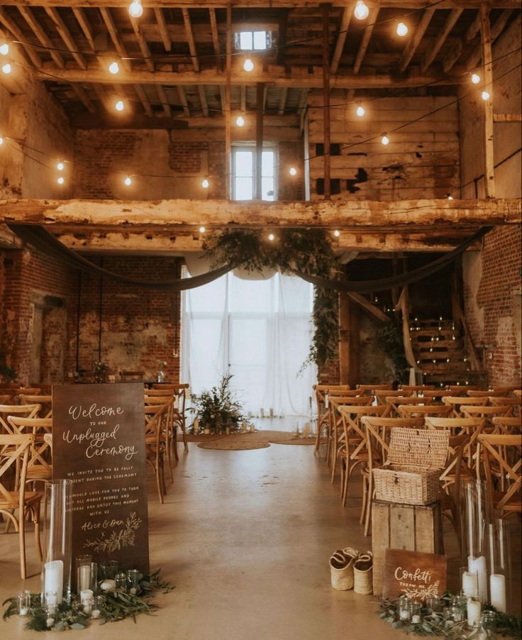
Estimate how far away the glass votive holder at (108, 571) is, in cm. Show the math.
Edge pixels: (98, 568), (118, 568)
Real span ≈ 12.1 cm
Span in the image = 118 - 98 = 20 px
Focal length ≈ 540 px
Depth = focal length · real span / span in the image = 540 · 12.1 / 20 = 326.7 cm
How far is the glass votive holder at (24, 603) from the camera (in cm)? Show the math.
Edge pixels: (24, 591), (24, 616)
Real span ≈ 13.6 cm
Span in the image = 616 - 591 = 25 px
Depth = focal length · real span / span in the image = 540 · 13.6 / 25 = 293.8 cm
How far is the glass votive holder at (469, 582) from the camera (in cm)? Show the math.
Edge pixels: (470, 571), (470, 597)
Real span ≈ 14.0 cm
Span in the image = 597 - 571 = 26 px
Depth = focal length · real span / span in the image = 540 · 14.0 / 26 = 290.8 cm
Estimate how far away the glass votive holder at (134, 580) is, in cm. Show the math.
Edge pixels: (134, 569), (134, 594)
Real span ≈ 14.9 cm
Span in the image = 594 - 569 = 25 px
Depth = focal length · real span / span in the image = 540 · 14.9 / 25 = 321.8 cm
